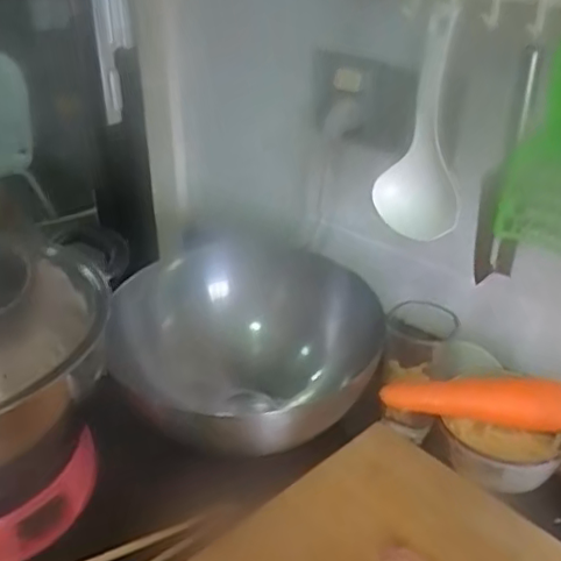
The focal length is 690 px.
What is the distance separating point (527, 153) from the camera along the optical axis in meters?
0.517

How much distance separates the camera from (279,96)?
893 millimetres

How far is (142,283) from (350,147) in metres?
0.258

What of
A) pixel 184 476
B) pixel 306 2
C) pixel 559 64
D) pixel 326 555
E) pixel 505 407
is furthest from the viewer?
pixel 306 2

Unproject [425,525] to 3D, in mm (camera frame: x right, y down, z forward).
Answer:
(123, 208, 590)

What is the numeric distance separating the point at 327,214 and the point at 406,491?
314 millimetres

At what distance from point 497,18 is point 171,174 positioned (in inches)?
20.17

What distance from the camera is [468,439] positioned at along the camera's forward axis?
61.5 centimetres

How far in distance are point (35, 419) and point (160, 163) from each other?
0.474 meters

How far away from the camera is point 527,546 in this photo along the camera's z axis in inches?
22.28

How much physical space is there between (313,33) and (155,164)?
26.9 cm

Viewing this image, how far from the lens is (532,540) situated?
0.569 meters

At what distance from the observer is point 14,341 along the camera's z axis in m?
0.495

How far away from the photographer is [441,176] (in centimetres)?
59.5

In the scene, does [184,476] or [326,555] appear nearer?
[326,555]

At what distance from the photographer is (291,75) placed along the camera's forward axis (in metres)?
0.882

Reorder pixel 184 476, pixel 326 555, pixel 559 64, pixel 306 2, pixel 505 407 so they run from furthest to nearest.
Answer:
1. pixel 306 2
2. pixel 184 476
3. pixel 505 407
4. pixel 326 555
5. pixel 559 64

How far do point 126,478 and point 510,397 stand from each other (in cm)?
39.5

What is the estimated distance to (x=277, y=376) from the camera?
694 millimetres

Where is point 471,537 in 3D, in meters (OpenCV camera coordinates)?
(0.160, 0.214, 0.578)

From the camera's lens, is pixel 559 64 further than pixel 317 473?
No

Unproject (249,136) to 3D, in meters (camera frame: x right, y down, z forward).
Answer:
(-0.040, -0.188, 0.908)

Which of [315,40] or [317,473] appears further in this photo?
[315,40]
